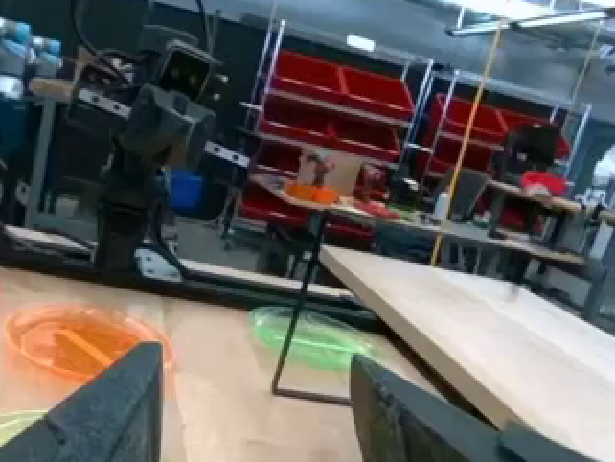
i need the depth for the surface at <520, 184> Looks like 380 centimeters.
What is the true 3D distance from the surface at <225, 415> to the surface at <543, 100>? Roughly 491 centimeters in a straight line.
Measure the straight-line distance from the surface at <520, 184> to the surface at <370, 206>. They're about 110 centimeters apart.
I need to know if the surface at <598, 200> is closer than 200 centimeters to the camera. No
